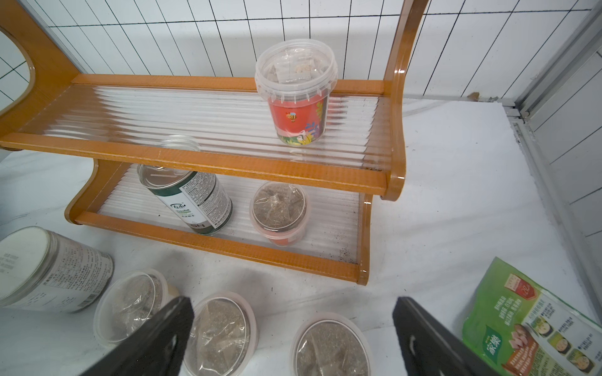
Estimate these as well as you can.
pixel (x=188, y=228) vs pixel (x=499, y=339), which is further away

Pixel (x=188, y=228).

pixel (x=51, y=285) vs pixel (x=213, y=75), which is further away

Pixel (x=213, y=75).

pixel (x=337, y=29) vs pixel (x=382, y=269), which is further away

Pixel (x=337, y=29).

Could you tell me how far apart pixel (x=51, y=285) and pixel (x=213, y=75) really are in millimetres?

522 millimetres.

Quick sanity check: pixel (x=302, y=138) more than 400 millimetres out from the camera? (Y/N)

N.

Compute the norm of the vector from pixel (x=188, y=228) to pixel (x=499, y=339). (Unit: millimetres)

433 millimetres.

